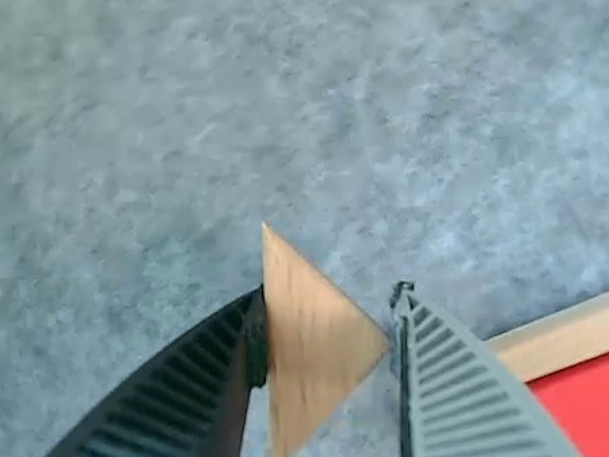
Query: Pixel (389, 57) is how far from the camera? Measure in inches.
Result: 6 in
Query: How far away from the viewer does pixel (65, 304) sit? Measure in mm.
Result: 179 mm
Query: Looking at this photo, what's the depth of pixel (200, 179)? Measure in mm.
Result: 163 mm
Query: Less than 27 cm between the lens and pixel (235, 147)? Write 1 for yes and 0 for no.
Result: 1
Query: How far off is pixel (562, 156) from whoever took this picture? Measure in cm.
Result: 14 cm
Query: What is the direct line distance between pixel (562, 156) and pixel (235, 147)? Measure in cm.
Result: 8 cm
